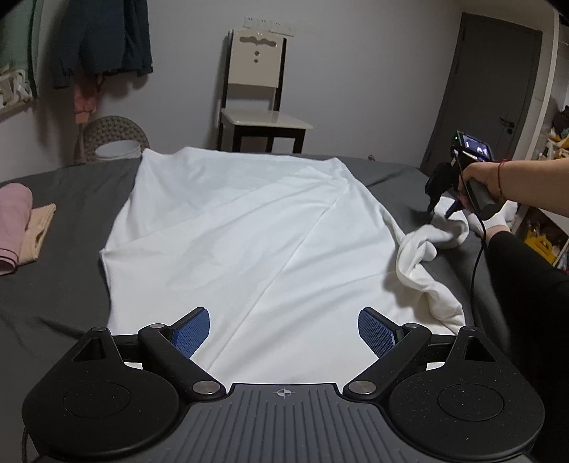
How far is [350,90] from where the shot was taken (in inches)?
66.77

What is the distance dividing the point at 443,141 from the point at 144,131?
2.61 meters

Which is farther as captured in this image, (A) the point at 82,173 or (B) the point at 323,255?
(A) the point at 82,173

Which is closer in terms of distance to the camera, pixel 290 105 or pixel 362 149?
pixel 290 105

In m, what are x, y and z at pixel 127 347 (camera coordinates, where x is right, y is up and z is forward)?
(-0.060, -0.039, 0.085)

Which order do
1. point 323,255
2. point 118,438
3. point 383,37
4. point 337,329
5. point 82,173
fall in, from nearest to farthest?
point 118,438 → point 337,329 → point 323,255 → point 82,173 → point 383,37

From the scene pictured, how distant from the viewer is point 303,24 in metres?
1.27

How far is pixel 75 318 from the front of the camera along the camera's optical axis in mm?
195

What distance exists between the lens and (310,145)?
1882mm

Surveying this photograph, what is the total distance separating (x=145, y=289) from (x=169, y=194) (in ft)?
0.61

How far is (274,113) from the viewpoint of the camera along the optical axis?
1.47 metres

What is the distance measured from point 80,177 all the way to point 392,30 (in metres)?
2.23

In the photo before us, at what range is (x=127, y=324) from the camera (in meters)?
0.21

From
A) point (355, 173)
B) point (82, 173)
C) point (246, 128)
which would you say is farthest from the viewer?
point (246, 128)

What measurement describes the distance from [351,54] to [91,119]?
1759mm

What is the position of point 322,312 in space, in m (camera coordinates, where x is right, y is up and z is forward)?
(0.040, -0.068, 0.268)

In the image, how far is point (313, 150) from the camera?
192.0 cm

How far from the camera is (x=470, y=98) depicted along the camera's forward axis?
1763mm

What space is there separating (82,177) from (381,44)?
211.6 cm

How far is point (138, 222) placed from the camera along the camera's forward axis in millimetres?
316

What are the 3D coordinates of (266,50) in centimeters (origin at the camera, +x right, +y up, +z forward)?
(-10.2, 115.4, 128.1)

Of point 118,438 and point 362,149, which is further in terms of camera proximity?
point 362,149

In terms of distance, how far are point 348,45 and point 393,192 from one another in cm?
155.9
